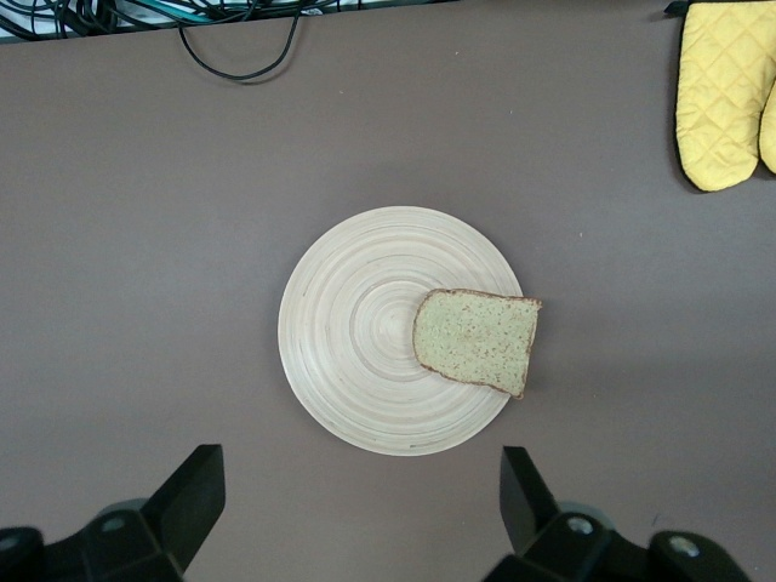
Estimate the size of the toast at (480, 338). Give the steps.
True size ~ 14.3 cm
Edges: (412, 325), (531, 349)
Size in pixels = sqrt((531 - 412)**2 + (349 - 325)**2) = 121 px
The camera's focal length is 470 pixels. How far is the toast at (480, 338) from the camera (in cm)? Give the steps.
Distance = focal length * true size / size in pixels = 470 * 14.3 / 121 = 55.5 cm
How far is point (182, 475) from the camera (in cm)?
12.7
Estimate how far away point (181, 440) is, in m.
0.62
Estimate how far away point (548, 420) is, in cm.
60.3
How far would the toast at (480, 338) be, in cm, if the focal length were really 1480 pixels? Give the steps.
Distance = focal length * true size / size in pixels = 1480 * 14.3 / 121 = 174.9 cm
